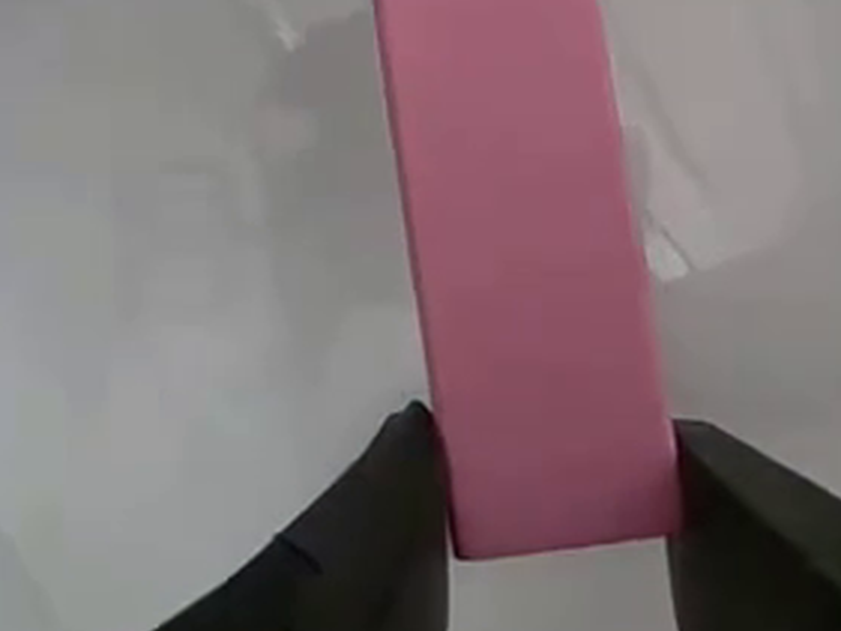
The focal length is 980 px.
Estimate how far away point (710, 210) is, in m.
0.165
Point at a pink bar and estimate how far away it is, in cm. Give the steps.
Pixel: (516, 186)
Edges: (405, 216), (630, 181)
Size in pixels = sqrt((630 - 405)**2 + (216 - 181)**2) = 228 px
Physical size ~ 2.3 cm
Depth = focal length * physical size / size in pixels = 980 * 2.3 / 228 = 9.9 cm
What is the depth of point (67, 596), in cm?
17.5
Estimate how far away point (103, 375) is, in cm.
16.5
